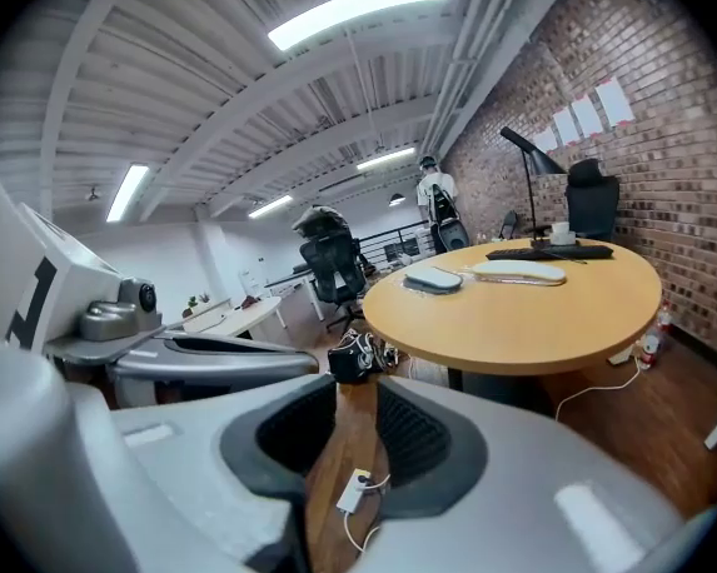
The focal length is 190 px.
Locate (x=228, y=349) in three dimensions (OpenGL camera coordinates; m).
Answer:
(-0.082, -0.040, -0.102)

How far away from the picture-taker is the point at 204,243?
349.2 cm

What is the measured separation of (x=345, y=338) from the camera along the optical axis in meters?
1.73

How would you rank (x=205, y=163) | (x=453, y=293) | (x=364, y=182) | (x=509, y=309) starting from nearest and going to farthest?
1. (x=509, y=309)
2. (x=453, y=293)
3. (x=205, y=163)
4. (x=364, y=182)

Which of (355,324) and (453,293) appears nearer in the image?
(453,293)

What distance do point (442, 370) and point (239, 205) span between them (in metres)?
5.68

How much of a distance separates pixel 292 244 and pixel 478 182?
4866 millimetres

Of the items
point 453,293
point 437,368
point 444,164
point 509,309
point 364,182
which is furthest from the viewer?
point 364,182

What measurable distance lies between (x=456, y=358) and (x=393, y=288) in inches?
18.27

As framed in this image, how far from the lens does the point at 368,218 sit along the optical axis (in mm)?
5323

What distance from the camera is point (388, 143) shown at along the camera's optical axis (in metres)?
3.69

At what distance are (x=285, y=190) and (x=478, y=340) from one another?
5.69m

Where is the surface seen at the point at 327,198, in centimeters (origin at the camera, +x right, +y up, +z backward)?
(-92.9, 262.5, -523.9)

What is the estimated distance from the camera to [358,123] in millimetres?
2529

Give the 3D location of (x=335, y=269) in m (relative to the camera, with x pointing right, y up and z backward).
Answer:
(-0.227, 0.170, -1.882)

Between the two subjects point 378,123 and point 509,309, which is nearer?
point 509,309

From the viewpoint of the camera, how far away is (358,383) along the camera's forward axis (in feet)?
4.31

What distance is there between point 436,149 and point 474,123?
76.11 inches

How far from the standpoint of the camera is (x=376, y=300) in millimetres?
642

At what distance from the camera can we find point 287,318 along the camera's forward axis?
3.44 m

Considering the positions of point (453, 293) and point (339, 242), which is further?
point (339, 242)

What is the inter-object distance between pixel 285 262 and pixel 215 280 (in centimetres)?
213.8

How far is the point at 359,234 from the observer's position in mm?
5439
